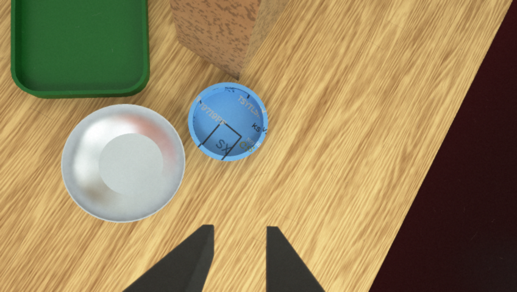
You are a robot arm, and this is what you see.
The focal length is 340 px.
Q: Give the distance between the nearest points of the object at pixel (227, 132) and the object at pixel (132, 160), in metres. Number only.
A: 0.01
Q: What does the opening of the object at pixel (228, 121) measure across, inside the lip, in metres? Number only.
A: 0.07
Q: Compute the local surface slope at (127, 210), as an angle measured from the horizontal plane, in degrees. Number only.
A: 43
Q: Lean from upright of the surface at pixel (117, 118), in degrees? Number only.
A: 47
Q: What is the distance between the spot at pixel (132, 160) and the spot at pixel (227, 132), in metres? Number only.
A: 0.09
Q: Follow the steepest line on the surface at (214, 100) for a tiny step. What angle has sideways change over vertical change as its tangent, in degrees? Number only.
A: 90
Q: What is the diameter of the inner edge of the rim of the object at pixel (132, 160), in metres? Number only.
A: 0.10
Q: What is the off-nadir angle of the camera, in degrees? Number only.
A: 10
